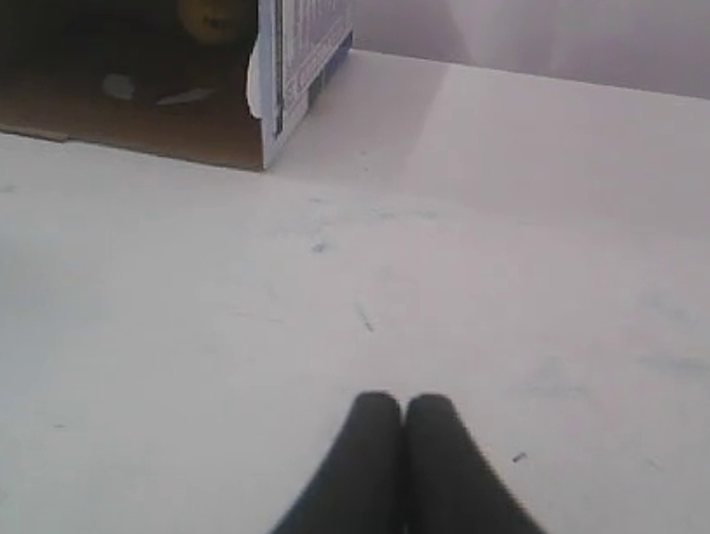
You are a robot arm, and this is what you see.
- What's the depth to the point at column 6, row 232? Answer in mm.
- about 481 mm
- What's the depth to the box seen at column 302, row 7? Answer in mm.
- about 567 mm
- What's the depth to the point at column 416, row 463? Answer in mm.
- about 95 mm
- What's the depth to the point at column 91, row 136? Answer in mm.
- about 573 mm
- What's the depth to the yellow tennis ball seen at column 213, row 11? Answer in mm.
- about 673 mm
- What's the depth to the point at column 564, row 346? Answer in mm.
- about 437 mm
